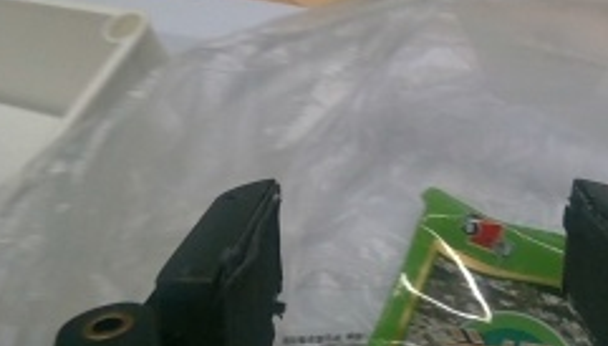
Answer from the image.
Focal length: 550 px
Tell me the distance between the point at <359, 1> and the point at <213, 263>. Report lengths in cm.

That's roughly 12.3 centimeters.

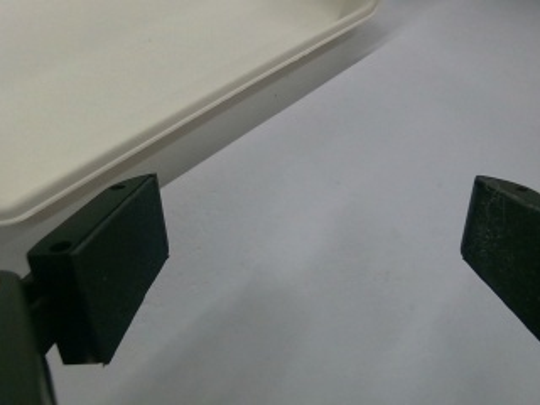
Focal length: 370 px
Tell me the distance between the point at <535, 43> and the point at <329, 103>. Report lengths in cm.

That's roughly 17.4 centimeters.

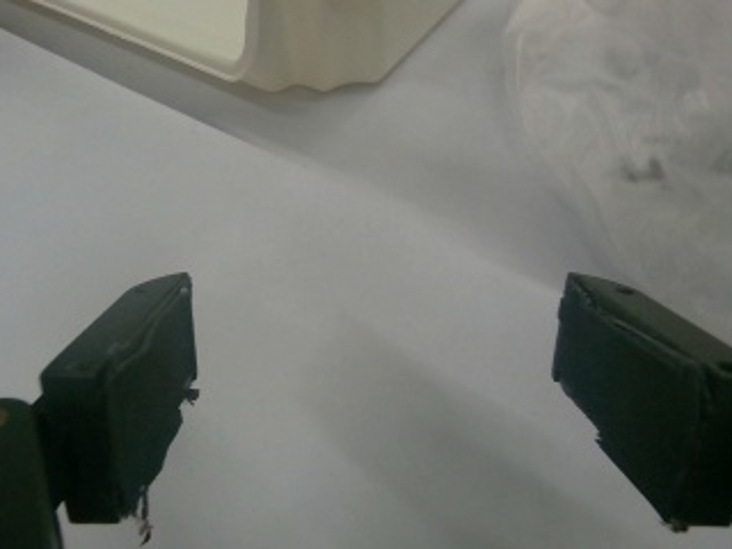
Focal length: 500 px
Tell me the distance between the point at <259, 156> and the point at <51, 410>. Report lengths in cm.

That's roughly 14.2 centimeters.

